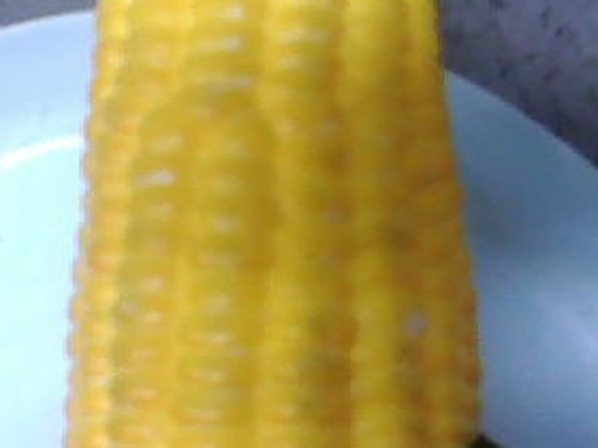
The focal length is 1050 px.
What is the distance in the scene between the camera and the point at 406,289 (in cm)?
10.5

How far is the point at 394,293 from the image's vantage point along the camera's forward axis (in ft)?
0.34

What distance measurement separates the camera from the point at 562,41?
0.587ft

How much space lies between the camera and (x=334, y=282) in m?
0.10

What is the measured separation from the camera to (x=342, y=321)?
0.10m

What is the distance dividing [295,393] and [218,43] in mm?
36

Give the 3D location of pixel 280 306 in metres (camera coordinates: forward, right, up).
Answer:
(0.098, -0.002, -0.008)

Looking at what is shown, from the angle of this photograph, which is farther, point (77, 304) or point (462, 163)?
point (462, 163)

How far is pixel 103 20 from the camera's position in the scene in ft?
0.39

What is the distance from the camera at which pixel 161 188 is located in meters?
0.10

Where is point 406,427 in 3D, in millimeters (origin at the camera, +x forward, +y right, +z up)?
(101, 10, -20)

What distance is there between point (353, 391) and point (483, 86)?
0.09 m

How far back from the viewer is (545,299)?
0.526ft

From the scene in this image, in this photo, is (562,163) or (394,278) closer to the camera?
(394,278)

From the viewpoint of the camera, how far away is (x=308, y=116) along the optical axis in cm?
10.4

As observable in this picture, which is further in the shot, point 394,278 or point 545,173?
point 545,173

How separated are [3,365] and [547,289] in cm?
8.7

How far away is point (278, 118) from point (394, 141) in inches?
0.49

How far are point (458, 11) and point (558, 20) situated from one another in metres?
0.02

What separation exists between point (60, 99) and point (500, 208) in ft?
0.23

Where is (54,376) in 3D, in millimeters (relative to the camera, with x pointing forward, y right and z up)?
(168, -40, -25)
